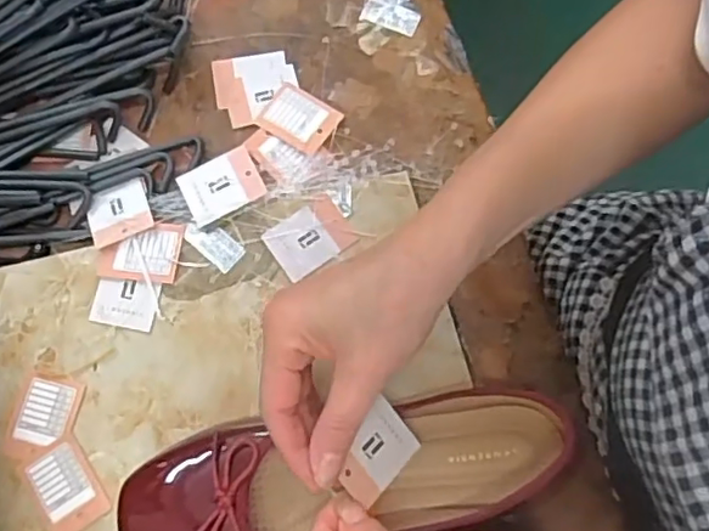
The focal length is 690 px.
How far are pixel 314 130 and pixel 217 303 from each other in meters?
0.133

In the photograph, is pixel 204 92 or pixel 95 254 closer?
pixel 95 254

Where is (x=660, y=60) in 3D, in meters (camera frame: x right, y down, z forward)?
(0.152, -0.103, 0.350)

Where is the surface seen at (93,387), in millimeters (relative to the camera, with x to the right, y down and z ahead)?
(-157, 73, 407)

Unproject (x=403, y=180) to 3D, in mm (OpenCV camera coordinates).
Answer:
(31, -55, 447)

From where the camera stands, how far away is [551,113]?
347 millimetres

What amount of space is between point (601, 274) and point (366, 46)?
0.221 m

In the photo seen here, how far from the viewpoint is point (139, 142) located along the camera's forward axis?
457mm

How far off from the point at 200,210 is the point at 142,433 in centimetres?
13.8

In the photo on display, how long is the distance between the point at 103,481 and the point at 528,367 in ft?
0.845

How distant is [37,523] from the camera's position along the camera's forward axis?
384mm

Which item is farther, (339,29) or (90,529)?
(339,29)

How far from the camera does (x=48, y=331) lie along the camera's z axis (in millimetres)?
412

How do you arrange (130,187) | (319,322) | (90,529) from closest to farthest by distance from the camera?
(319,322)
(90,529)
(130,187)

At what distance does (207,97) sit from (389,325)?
0.795ft

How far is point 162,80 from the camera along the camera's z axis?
0.472 metres

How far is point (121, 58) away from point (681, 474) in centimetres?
39.7

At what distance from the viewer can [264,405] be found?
322mm

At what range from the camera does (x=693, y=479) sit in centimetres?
28.8

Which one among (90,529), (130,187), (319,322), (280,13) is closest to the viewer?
(319,322)

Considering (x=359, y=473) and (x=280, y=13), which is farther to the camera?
(x=280, y=13)

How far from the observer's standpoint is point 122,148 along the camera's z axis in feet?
1.500

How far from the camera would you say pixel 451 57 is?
1.598ft
